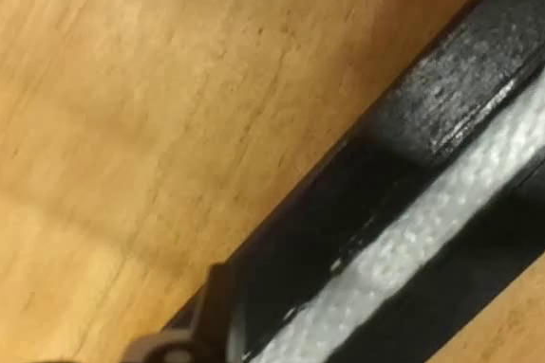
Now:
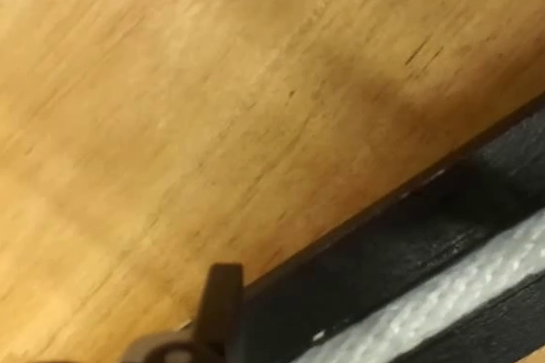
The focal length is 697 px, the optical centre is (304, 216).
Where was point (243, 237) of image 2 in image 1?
[247, 192]
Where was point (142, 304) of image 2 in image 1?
[163, 284]
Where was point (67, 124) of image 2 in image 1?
[45, 117]
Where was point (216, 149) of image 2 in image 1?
[198, 107]
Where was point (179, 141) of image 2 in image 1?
[159, 108]
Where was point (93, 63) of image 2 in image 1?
[55, 48]
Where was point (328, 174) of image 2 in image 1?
[316, 107]
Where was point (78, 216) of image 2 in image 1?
[78, 208]
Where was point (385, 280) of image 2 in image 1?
[390, 190]
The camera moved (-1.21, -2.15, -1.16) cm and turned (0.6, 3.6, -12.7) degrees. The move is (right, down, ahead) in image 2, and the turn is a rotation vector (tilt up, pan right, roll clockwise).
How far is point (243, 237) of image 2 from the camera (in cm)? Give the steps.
In image 1: (247, 192)
Lens distortion: small
With the camera's turn undone = (247, 192) rotated by (-0.6, -3.6, 12.7) degrees = (209, 182)
Parallax in y = 182 − 237 = -55 px
Pixels from centre = 182 − 216 = -34 px
Depth = (focal length × move down − pixels from centre × move ahead) / parallax = (697 × (-2.15) − (-34) × (-1.16)) / (-55) = (-1498.55 − 39.44) / (-55) = -1537.99 / (-55) = 28.0 cm
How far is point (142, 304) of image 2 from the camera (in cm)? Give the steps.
In image 1: (163, 284)
Lens distortion: small
With the camera's turn undone = (163, 284) rotated by (-0.6, -3.6, 12.7) degrees = (104, 254)
Parallax in y = 254 − 304 = -50 px
Pixels from centre = 254 − 216 = 38 px
Depth = (focal length × move down − pixels from centre × move ahead) / parallax = (697 × (-2.15) − 38 × (-1.16)) / (-50) = (-1498.55 − (-44.08)) / (-50) = -1454.47 / (-50) = 29.1 cm
